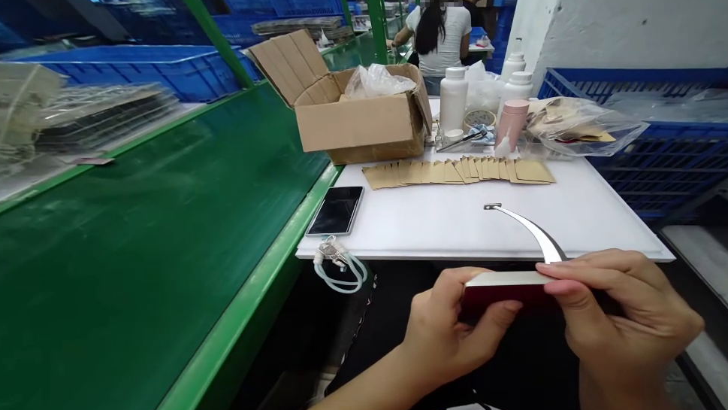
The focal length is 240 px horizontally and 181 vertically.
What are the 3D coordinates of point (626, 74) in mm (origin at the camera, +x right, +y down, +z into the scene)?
(984, -675, 765)

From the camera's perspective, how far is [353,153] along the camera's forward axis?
599 mm

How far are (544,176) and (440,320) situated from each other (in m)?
0.494

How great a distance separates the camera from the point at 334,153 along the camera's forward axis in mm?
631

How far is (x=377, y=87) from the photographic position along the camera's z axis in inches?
24.03

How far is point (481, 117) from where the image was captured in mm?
659

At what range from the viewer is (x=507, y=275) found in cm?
13.4

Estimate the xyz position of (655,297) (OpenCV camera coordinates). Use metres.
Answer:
(0.153, 0.064, 0.087)

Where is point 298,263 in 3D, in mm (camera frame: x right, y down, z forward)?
(-104, 132, 435)

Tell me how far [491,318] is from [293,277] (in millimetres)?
356

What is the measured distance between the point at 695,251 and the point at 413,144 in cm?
103.0

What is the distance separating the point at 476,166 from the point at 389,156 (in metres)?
0.205

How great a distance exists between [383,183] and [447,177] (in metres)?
0.139

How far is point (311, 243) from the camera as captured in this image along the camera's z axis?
435mm

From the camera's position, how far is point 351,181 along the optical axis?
562 mm

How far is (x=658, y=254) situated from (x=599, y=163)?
442 millimetres

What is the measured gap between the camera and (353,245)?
408 millimetres

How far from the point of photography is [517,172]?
47.4 cm
